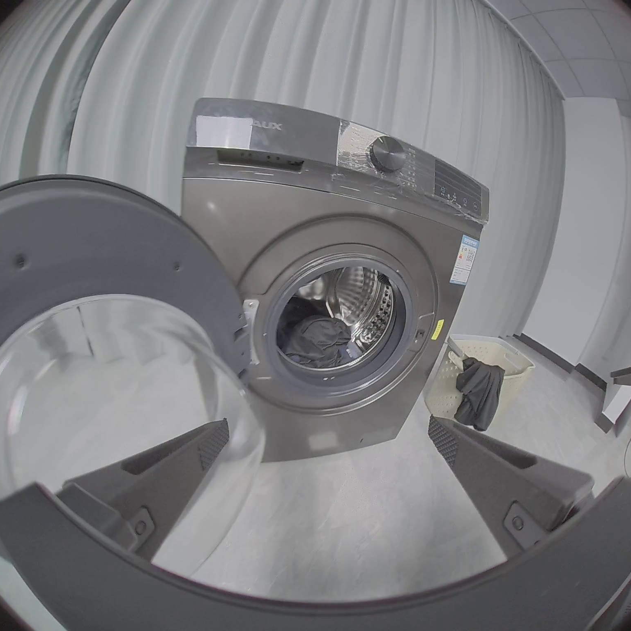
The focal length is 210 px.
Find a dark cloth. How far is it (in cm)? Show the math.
Location: (314, 342)
Opposite edges: (289, 332), (344, 349)
Size in pixels = √((344 - 289)² + (349 - 332)²) = 58 px
Real size ≈ 17.2 cm
Distance from the camera = focal length · real size / size in pixels = 210 · 17.2 / 58 = 62.3 cm
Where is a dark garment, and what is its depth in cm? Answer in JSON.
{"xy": [479, 382], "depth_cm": 58.9}
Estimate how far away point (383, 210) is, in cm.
32.6
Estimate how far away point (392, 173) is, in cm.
29.6
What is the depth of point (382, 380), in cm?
51.8
